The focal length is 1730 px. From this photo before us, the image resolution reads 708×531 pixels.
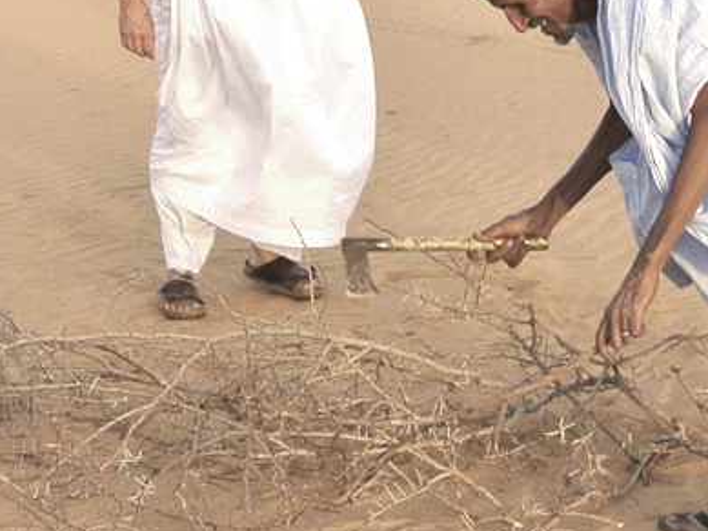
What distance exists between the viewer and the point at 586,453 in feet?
13.5

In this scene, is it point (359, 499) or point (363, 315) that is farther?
point (363, 315)

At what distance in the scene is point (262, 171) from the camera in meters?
5.16

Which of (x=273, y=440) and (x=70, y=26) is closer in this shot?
(x=273, y=440)

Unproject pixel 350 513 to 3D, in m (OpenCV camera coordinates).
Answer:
(-0.01, 0.55, 3.88)

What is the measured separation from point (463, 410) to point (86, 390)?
102 centimetres

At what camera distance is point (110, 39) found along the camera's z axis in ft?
34.2

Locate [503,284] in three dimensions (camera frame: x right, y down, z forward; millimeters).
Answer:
(499, 62, 5870)

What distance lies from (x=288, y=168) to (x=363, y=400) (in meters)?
1.36

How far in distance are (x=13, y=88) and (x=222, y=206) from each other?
422cm

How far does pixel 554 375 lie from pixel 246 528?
0.72 meters

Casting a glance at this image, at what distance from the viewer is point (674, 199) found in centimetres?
302

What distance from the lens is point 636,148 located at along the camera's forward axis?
11.0 ft

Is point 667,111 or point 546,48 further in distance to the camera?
point 546,48

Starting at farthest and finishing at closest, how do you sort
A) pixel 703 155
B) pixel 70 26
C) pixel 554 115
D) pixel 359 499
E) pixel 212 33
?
1. pixel 70 26
2. pixel 554 115
3. pixel 212 33
4. pixel 359 499
5. pixel 703 155

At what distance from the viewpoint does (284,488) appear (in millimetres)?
3795

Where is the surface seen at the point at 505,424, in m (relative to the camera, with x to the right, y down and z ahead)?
(0.35, 0.37, 4.11)

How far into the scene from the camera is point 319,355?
4.11m

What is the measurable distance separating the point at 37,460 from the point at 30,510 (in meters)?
0.45

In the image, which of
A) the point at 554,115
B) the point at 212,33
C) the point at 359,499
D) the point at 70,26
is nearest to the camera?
the point at 359,499

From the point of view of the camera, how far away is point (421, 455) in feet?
12.6

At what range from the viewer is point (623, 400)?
464 cm

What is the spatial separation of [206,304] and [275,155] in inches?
23.7
